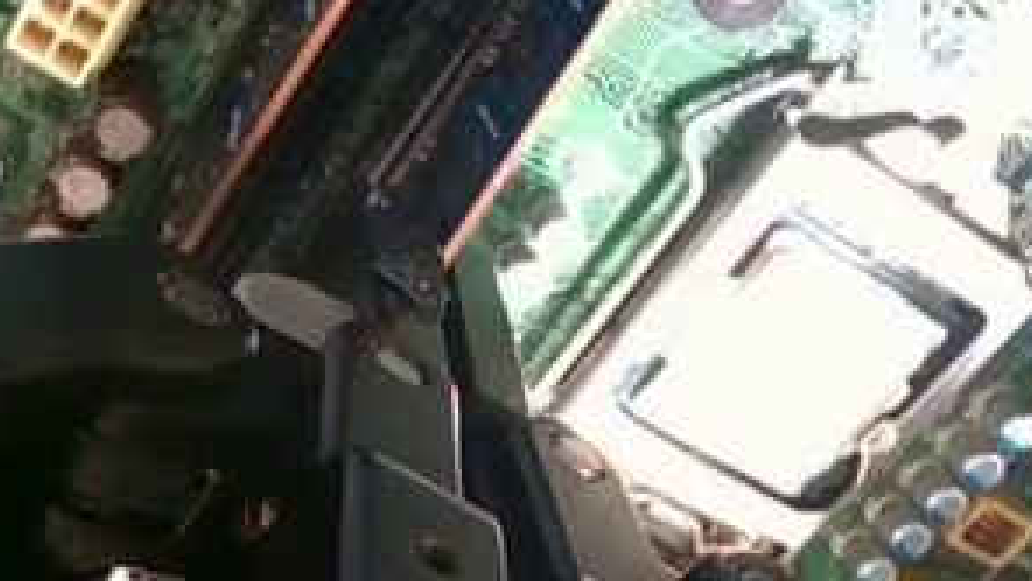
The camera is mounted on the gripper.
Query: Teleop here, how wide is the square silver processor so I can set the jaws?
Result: Roughly 5.5 centimetres.
